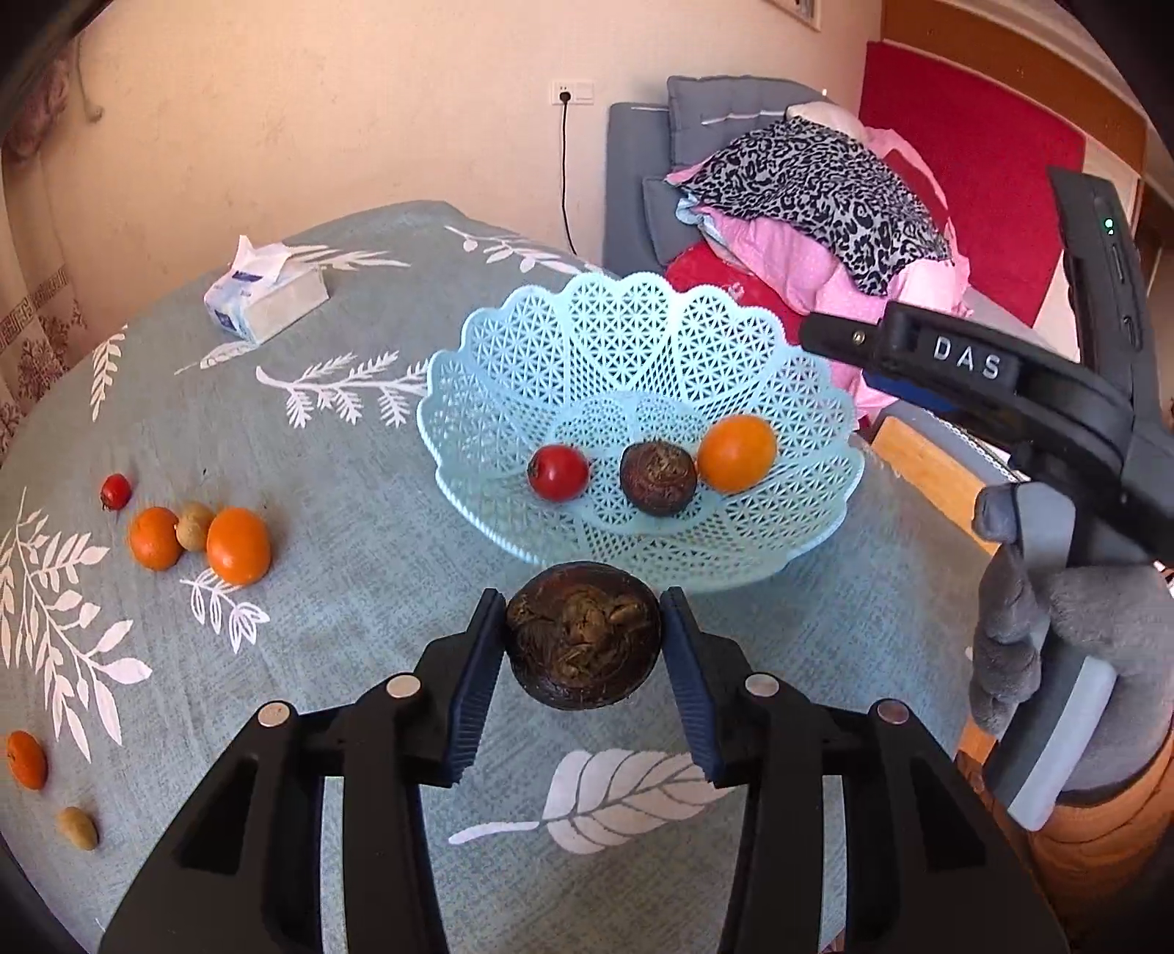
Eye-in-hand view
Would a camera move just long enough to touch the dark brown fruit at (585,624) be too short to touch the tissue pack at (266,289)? Yes.
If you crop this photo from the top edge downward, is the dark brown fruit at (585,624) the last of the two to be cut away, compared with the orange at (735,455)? Yes.
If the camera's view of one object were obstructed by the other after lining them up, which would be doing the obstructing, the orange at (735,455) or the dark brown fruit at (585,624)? The dark brown fruit.
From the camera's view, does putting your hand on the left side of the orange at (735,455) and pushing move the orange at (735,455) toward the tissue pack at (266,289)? No.
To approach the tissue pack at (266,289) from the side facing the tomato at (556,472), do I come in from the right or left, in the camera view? Right.
